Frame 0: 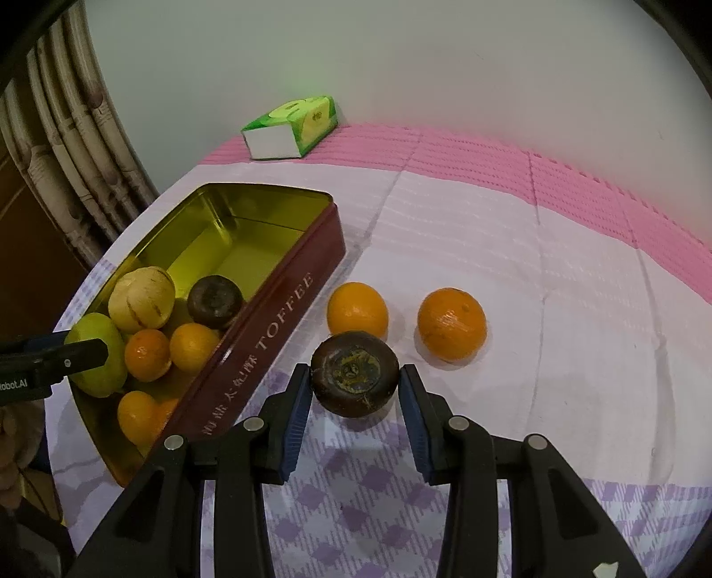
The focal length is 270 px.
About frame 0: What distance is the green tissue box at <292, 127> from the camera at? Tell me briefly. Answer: Looks like 30.5 centimetres.
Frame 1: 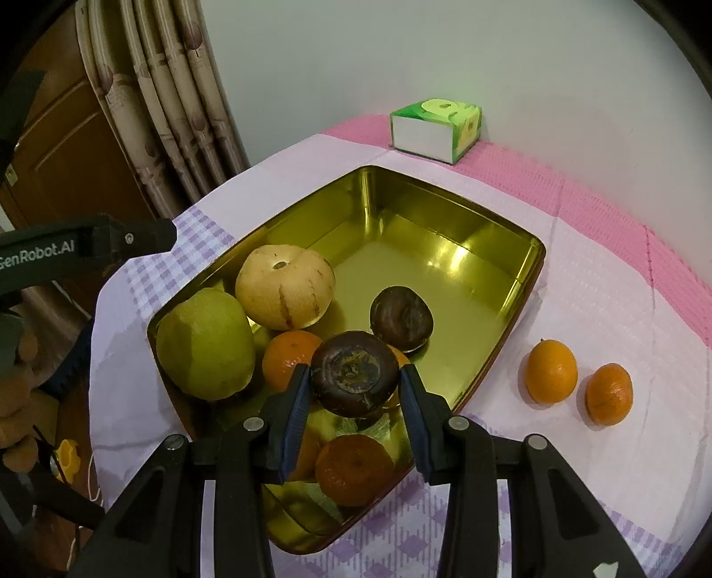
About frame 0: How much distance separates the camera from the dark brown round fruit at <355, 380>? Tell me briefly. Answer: About 10.6 centimetres from the camera.
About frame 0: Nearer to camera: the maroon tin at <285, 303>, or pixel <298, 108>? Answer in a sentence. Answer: The maroon tin at <285, 303> is closest.
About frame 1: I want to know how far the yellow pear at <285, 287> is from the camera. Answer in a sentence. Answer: I'd say 15.4 centimetres.
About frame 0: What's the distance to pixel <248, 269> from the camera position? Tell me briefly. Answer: Estimated at 22.2 centimetres.
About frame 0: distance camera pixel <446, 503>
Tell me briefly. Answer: Roughly 10.6 centimetres.
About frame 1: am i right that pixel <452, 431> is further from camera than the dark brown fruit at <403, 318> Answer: No
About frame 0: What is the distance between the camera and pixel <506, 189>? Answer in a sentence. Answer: Its depth is about 24.5 centimetres.
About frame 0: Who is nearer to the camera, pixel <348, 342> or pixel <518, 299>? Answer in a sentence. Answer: That would be pixel <348, 342>.
